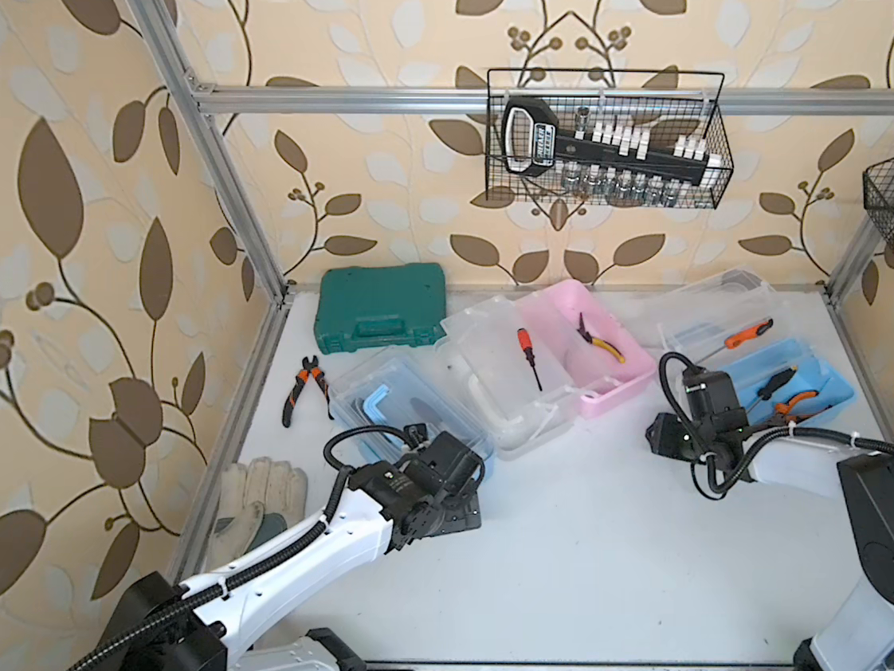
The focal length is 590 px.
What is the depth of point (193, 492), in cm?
98.4
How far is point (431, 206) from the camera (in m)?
1.10
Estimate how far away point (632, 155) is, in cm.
83.8
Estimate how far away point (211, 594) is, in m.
0.44
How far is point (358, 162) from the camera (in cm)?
104.0
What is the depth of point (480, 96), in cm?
91.7
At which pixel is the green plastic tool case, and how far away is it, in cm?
(362, 307), 115.8 cm
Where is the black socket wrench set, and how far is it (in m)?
(600, 165), 0.882 m
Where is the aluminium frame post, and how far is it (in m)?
(150, 5), 0.824 m
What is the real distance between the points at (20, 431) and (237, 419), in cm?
44.2
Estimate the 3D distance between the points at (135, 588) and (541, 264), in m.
0.92
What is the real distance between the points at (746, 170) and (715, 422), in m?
0.51
